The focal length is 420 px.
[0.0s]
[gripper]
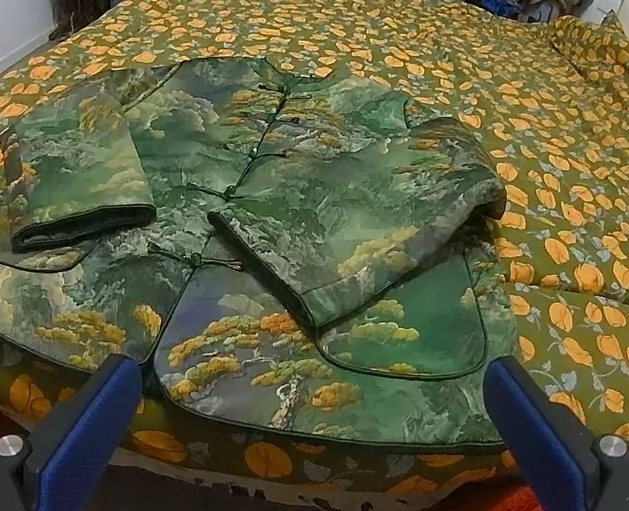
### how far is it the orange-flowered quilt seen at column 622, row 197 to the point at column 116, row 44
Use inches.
42

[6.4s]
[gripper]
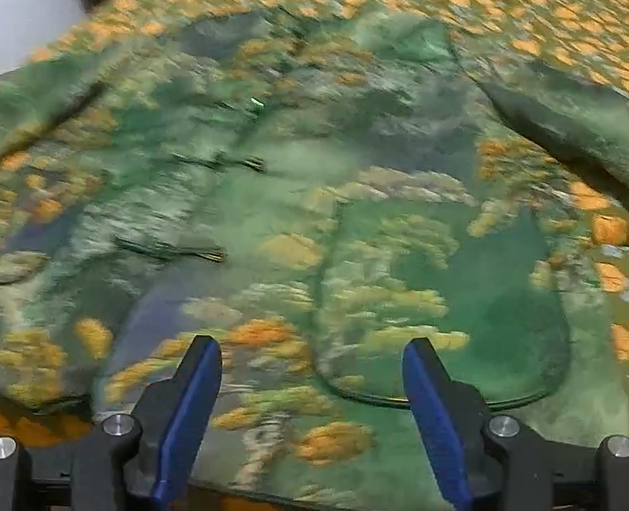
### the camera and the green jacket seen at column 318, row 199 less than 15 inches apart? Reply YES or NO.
YES.

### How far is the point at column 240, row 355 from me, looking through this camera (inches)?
8

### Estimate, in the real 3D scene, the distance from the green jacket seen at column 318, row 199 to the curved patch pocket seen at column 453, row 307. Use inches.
5

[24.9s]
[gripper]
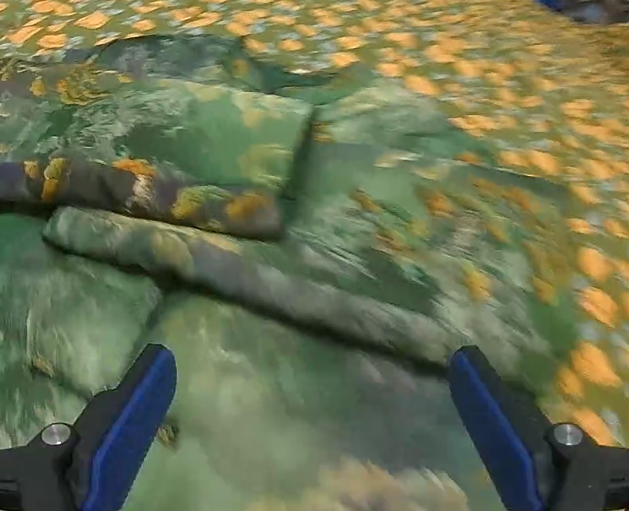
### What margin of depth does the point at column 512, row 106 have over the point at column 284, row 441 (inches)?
15

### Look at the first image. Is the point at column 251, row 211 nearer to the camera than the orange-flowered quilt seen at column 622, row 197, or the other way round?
point at column 251, row 211

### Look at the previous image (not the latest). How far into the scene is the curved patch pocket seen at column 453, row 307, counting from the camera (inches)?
8

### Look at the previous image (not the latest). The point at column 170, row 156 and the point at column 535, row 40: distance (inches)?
23

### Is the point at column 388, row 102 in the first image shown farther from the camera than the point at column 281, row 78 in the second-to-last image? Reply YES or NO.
YES.

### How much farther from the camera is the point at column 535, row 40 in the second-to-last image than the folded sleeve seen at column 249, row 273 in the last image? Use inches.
12

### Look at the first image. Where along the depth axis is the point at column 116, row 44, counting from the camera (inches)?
30

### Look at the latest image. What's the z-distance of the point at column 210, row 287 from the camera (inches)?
9

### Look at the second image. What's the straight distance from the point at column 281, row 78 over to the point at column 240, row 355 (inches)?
13

